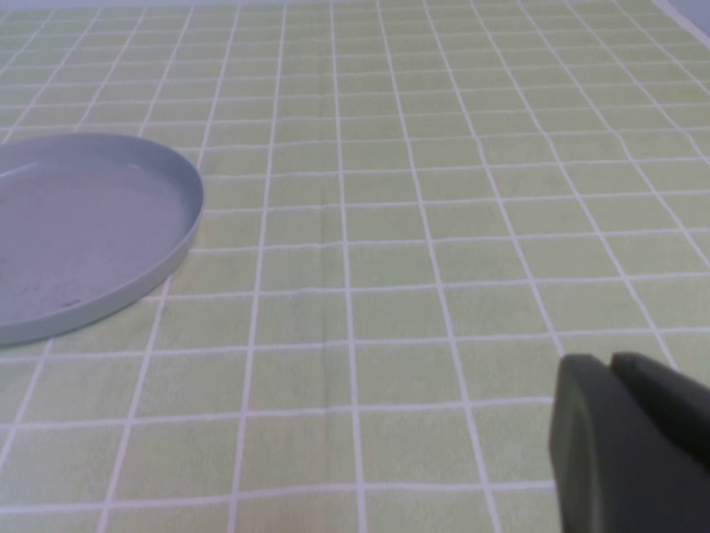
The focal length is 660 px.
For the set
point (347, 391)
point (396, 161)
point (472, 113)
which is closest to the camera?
point (347, 391)

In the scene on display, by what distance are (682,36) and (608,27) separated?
2.49 inches

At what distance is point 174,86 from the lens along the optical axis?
0.504 metres

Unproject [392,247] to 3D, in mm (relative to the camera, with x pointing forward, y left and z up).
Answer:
(360, -25, 15)

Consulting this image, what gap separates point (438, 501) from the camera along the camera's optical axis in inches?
9.68

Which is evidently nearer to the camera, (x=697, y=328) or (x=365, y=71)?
(x=697, y=328)

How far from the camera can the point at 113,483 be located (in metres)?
0.250

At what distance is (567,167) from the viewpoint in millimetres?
424

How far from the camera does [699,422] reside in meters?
0.089

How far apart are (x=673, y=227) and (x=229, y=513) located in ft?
0.941

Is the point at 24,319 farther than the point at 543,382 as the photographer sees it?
Yes

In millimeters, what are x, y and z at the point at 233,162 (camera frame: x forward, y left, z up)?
(423, 71, 71)

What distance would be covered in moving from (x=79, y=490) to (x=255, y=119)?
291 mm

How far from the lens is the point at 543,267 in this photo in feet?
1.145

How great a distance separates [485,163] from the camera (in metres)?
0.426

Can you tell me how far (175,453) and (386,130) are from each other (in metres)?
0.276

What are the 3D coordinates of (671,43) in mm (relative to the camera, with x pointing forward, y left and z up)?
(578, -280, 198)

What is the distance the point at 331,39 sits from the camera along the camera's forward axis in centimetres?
57.8

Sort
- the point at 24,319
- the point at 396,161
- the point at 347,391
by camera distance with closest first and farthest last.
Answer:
the point at 347,391
the point at 24,319
the point at 396,161

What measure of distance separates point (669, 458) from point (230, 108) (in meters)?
0.439

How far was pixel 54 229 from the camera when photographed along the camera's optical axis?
36.8 centimetres

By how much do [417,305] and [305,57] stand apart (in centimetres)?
30.3
